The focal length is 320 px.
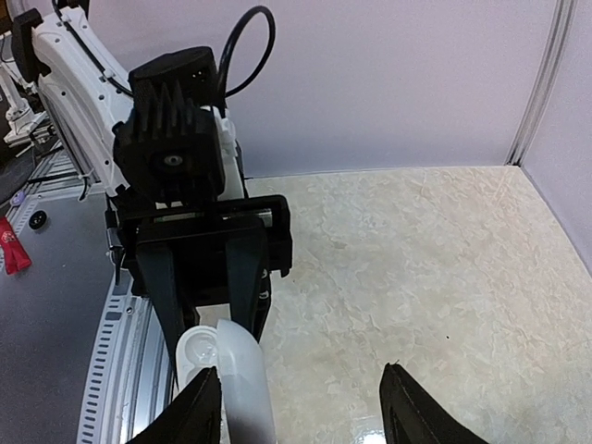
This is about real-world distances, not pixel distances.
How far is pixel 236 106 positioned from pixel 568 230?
70.4cm

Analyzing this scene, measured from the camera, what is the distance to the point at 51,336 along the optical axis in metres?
0.376

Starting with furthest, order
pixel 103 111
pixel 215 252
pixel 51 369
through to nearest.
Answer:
pixel 51 369 → pixel 103 111 → pixel 215 252

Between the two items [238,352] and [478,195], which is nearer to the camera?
[238,352]

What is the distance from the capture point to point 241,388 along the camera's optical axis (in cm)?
10.0

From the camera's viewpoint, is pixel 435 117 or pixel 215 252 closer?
pixel 215 252

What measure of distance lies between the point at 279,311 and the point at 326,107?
0.372m

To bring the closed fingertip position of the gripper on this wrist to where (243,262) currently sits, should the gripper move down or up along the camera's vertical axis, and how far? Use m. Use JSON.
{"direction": "up", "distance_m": 0.032}

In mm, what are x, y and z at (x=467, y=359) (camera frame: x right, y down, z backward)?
(222, 181, -344)

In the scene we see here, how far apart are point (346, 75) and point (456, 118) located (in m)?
0.260

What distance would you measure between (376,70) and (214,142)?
0.498 m

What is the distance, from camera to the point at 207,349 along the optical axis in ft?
0.391

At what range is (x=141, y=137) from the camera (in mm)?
96

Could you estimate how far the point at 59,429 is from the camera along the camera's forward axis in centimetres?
28.0

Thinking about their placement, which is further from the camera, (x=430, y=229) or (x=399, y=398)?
(x=430, y=229)

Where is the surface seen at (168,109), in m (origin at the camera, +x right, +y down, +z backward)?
(-0.045, -0.039, -0.099)

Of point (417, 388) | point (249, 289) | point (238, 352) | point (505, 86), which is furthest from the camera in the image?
point (505, 86)

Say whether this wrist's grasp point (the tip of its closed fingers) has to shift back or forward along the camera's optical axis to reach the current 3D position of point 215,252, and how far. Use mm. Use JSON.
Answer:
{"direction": "forward", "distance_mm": 75}

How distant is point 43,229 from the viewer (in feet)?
1.764

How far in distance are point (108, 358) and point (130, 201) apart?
0.737 feet

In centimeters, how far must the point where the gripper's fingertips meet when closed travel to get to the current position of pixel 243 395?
2.2

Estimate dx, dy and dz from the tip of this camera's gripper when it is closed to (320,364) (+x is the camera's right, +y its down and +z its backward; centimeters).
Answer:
(2.7, 12.4, -26.7)

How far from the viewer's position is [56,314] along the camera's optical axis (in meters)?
0.402

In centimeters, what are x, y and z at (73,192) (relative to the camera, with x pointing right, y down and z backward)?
(-52.8, -6.6, -61.4)

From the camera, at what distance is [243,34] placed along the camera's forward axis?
448 millimetres

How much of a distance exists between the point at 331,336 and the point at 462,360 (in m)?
0.179

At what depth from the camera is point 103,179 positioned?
355 mm
